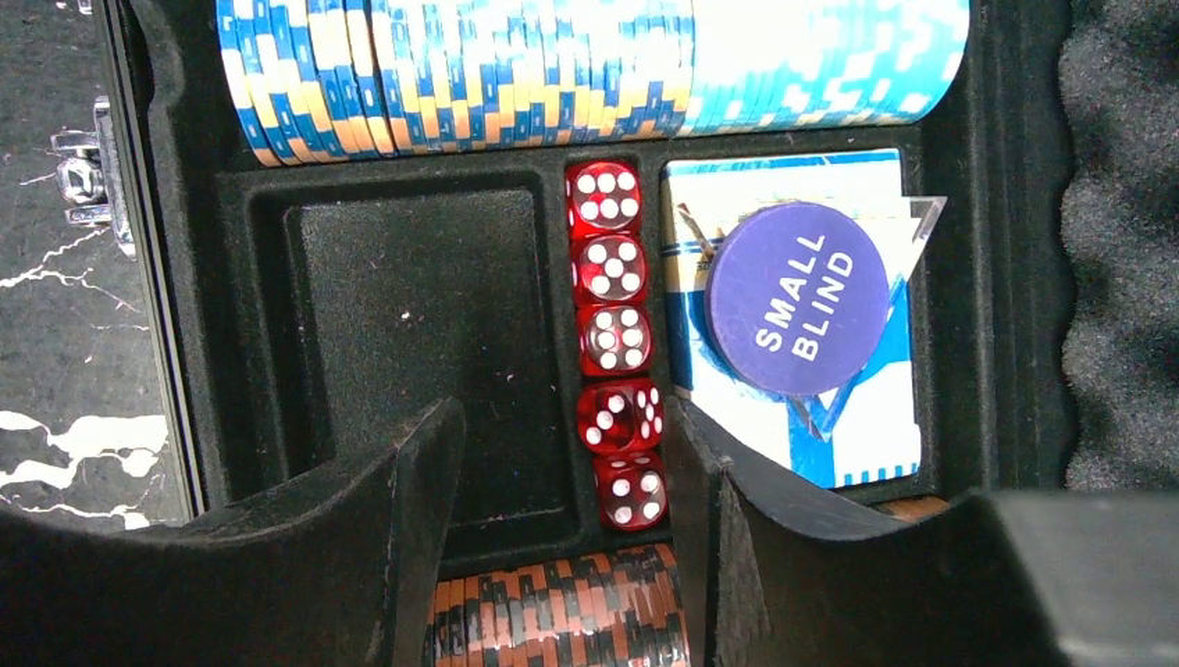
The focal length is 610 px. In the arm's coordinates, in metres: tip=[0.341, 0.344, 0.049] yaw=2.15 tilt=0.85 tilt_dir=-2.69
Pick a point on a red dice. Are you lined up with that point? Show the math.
Red dice: at (627, 473)
Going straight down, the gripper lands at: (553, 403)
Offset right in the image ≈ 0.018 m
Offset up in the image ≈ -0.018 m
Image right, in the arm's axes = (cos(yaw), sin(yaw)) = (cos(2.15), sin(2.15)) = (-0.547, 0.837)
Image up, in the arm's axes = (-sin(yaw), cos(yaw)) = (-0.837, -0.547)
Move = offset right * image right + offset up * image up = 0.018 * (-0.547, 0.837) + (-0.018) * (-0.837, -0.547) = (0.005, 0.025) m
Goal = tip + move = (0.341, 0.344) + (0.005, 0.025) = (0.346, 0.369) m
Length of the move = sqrt(0.005^2 + 0.025^2) = 0.025 m
Lined up (within 0.02 m)? 0.025 >= 0.02, so no
